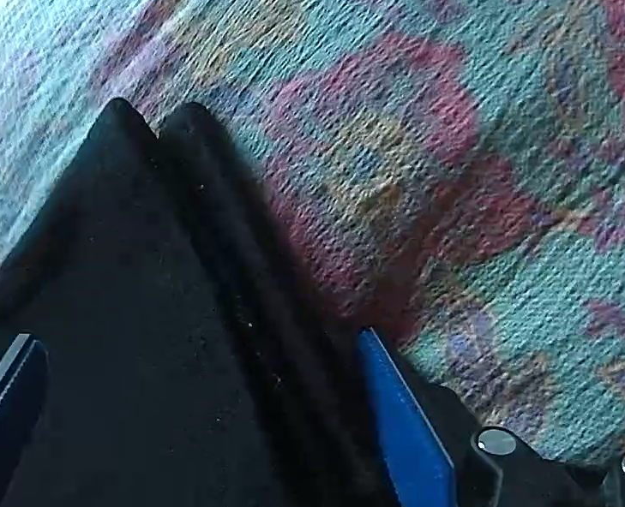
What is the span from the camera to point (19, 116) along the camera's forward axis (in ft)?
0.86

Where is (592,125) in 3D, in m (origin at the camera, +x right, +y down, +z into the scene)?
(0.063, -0.026, 0.102)

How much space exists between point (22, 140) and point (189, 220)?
16.1cm

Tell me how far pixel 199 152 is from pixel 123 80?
0.08 metres

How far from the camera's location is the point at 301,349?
0.415 feet

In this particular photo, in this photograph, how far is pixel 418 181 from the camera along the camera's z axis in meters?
0.12

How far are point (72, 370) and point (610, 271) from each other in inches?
6.64

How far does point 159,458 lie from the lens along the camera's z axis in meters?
0.14

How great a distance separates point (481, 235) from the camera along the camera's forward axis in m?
0.11

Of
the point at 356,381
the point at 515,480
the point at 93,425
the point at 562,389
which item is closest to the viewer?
the point at 515,480

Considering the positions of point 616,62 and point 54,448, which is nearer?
point 616,62

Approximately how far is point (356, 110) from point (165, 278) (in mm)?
75

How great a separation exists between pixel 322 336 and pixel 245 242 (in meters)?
0.04

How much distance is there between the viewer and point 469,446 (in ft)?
0.26

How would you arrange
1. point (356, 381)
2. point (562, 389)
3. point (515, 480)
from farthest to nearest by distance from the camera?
point (356, 381), point (562, 389), point (515, 480)

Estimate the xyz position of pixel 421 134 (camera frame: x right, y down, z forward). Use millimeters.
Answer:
(28, -29, 126)

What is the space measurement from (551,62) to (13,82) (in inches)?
12.25

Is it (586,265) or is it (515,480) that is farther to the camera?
(586,265)

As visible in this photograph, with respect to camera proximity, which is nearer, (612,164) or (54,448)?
(612,164)

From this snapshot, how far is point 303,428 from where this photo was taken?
12.2 centimetres

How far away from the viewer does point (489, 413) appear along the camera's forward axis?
102 mm

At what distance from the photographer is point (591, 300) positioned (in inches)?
3.75

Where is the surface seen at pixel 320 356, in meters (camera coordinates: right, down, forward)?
(0.002, 0.024, 0.124)
